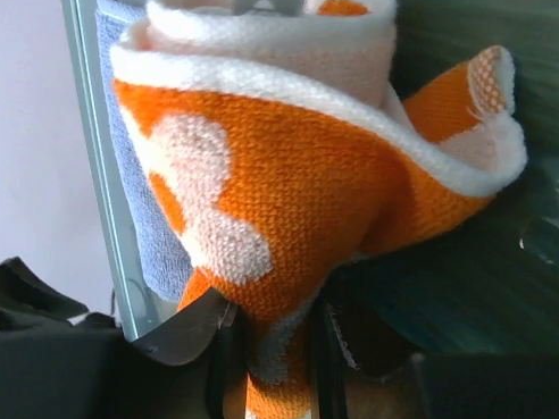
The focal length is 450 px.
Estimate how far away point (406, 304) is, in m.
0.141
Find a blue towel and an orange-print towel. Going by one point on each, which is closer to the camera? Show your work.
Blue towel: at (119, 3), depth ~ 15.7 cm
Orange-print towel: at (289, 164), depth ~ 8.7 cm
Comparison: 8.7 < 15.7
Closer to the camera: orange-print towel
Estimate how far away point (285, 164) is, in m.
0.087
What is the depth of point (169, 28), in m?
0.091
